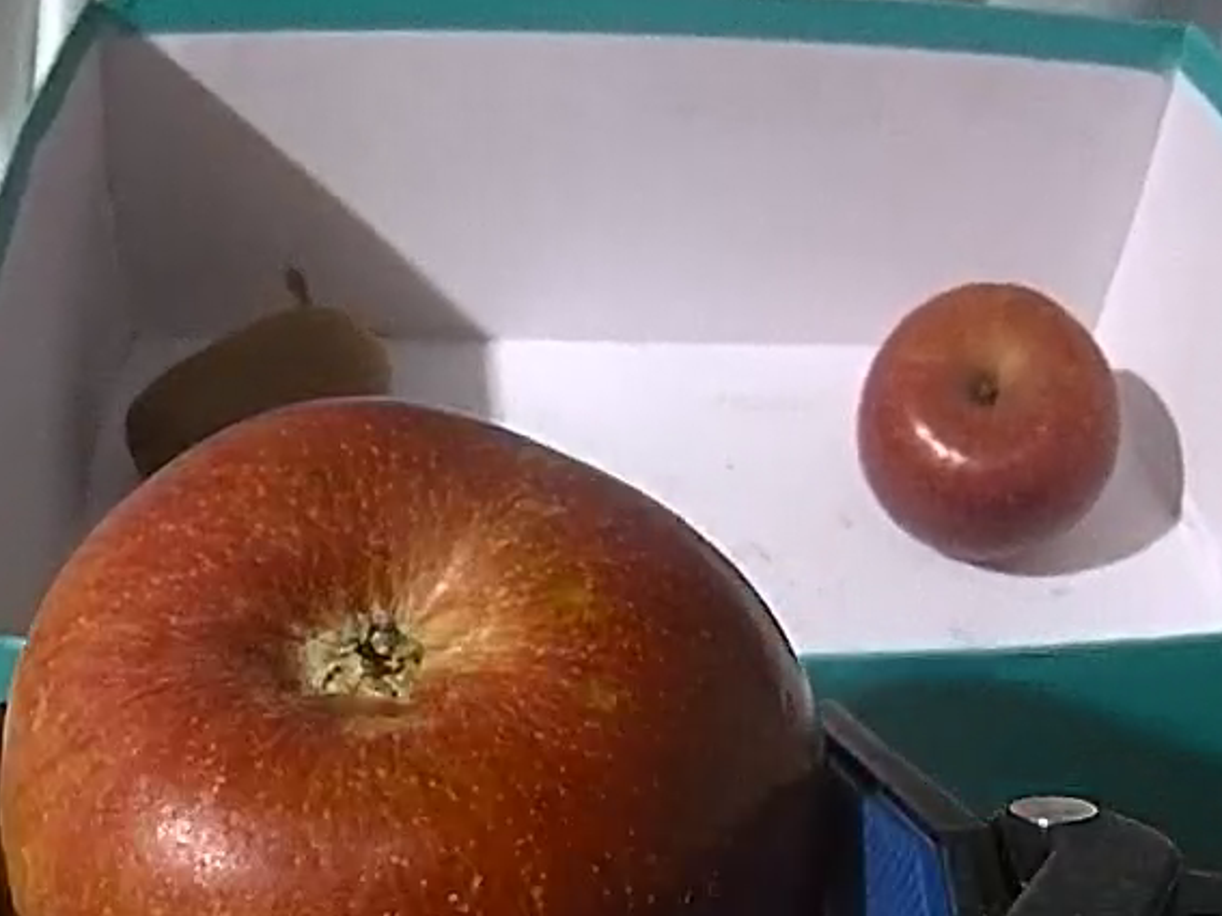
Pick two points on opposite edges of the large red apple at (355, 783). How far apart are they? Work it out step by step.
True size ≈ 6.0 cm
Edge pixels: (1, 769), (824, 803)
Size in pixels = √((824 - 1)² + (803 - 769)²) = 824 px
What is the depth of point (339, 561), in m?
0.11
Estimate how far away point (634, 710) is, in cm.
10.5
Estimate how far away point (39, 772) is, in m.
0.11
